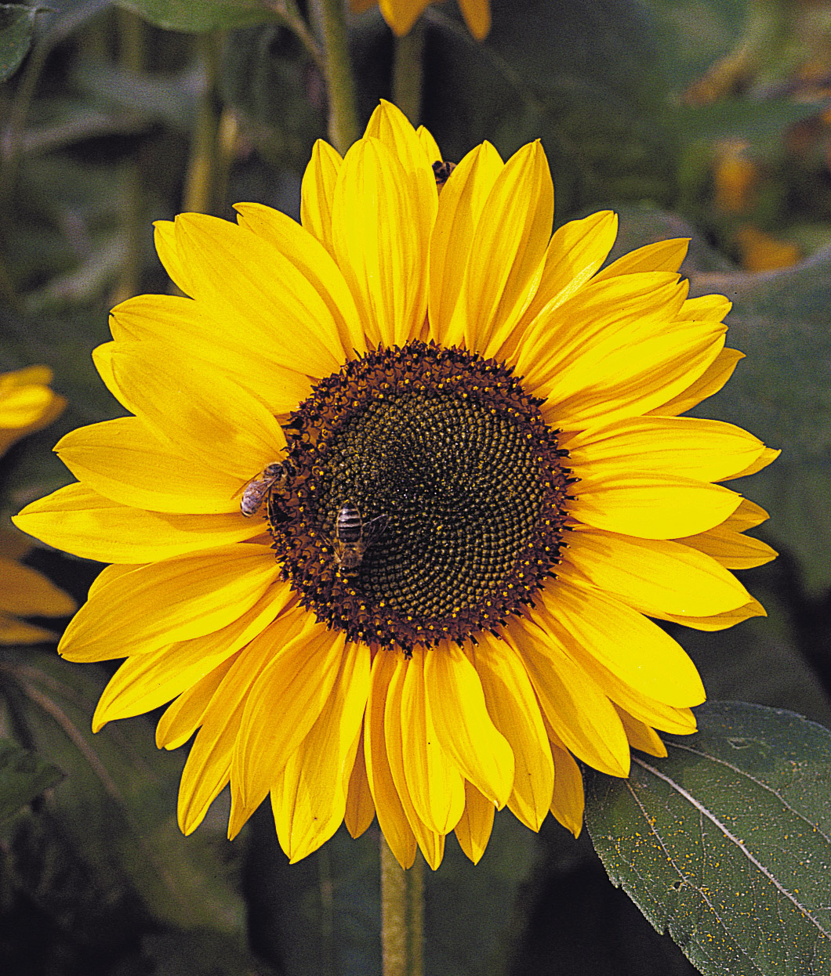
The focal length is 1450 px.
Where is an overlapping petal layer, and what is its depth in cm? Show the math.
Pixel: (246, 420)
Opposite edges: (234, 829), (545, 162)
Apparent size = √((545 − 234)² + (829 − 162)²) = 736 px
Actual size ≈ 13.8 cm
Depth = focal length × actual size ÷ apparent size = 1450 × 13.8 ÷ 736 = 27.2 cm
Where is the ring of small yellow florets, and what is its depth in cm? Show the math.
Pixel: (421, 497)
Opposite edges: (368, 643), (470, 353)
Apparent size = √((470 − 368)² + (643 − 353)²) = 307 px
Actual size ≈ 6.1 cm
Depth = focal length × actual size ÷ apparent size = 1450 × 6.1 ÷ 307 = 28.8 cm
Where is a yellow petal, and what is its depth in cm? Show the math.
Pixel: (126, 528)
Opposite edges: (15, 518), (257, 534)
Apparent size = √((257 − 15)² + (534 − 518)²) = 243 px
Actual size ≈ 4.5 cm
Depth = focal length × actual size ÷ apparent size = 1450 × 4.5 ÷ 243 = 26.9 cm
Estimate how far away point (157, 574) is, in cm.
27.2
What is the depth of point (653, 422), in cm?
27.3
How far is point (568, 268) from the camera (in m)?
0.27
